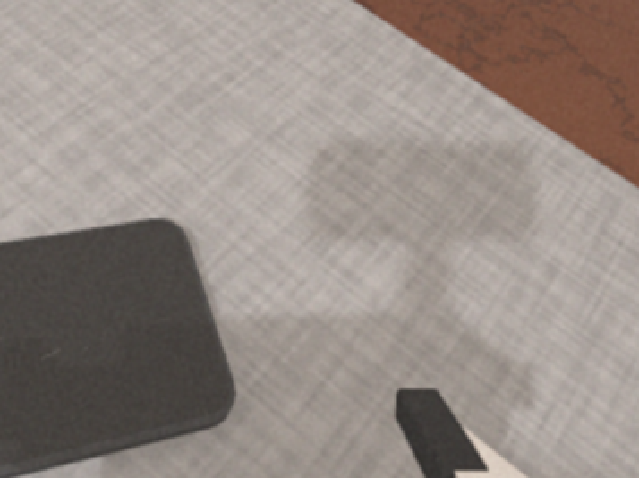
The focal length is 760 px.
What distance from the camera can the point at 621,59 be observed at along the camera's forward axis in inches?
60.50

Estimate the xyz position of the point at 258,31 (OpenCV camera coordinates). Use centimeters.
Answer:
(-2.5, -8.6, 30.9)

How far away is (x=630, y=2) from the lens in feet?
5.431

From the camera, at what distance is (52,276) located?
0.711 feet

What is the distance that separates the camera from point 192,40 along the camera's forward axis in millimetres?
296

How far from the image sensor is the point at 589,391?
0.851 feet

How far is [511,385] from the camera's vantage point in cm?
25.2

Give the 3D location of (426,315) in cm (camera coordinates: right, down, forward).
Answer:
(3.4, 2.5, 25.7)

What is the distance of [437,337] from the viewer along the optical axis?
25.4 centimetres

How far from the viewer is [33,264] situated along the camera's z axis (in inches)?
8.54

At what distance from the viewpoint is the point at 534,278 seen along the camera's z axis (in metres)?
0.278

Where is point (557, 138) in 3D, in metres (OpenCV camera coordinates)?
(0.096, -0.041, 0.322)
